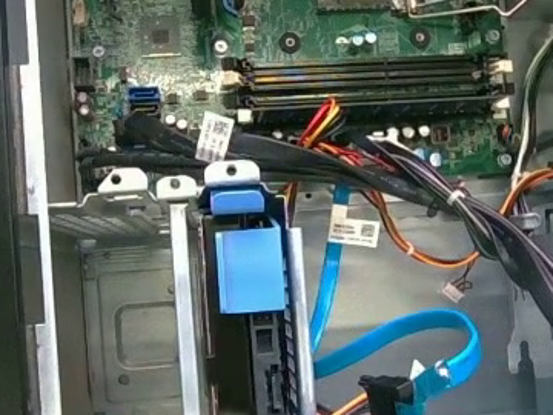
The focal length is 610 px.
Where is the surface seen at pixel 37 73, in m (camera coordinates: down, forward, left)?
(-0.039, 0.180, 0.070)

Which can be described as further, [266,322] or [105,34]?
[105,34]

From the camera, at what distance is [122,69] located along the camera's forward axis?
33.2cm

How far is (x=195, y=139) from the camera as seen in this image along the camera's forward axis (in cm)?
26.8

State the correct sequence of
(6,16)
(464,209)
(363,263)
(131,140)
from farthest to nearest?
(363,263), (131,140), (464,209), (6,16)

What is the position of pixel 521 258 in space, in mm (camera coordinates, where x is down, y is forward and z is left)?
(22, 260, -104)

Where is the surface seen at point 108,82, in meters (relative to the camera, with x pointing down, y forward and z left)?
(-0.067, 0.333, 0.091)

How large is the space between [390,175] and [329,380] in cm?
13.0

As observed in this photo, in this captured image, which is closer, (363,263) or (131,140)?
(131,140)

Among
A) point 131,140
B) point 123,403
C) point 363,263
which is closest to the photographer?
point 131,140

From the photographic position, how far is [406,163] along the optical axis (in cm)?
29.1

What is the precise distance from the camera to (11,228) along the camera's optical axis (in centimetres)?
16.9

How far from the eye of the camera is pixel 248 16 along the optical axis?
13.53 inches

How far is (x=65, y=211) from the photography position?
0.660ft

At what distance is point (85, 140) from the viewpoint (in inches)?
12.64

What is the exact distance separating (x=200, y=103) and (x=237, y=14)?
51mm

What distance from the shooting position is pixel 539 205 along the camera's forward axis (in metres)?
0.320

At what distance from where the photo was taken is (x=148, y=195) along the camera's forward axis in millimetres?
196

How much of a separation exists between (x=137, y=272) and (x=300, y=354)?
16.4cm

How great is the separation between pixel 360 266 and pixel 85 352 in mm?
160

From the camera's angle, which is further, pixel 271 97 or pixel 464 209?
pixel 271 97

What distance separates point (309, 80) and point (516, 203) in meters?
0.131

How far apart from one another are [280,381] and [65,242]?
0.483 feet
